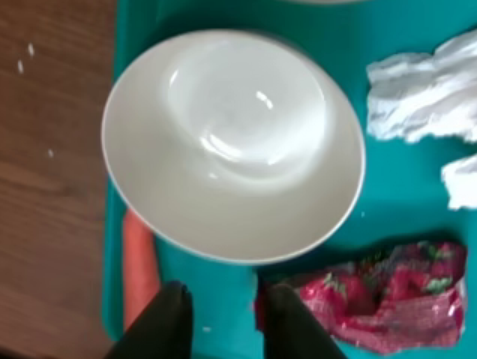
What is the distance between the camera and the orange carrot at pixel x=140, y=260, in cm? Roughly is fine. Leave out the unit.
30
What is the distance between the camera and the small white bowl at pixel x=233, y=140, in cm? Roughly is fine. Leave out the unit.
26
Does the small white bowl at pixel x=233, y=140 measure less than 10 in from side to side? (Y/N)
Y
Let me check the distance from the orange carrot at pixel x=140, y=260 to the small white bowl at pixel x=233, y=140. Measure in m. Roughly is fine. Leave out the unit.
0.10
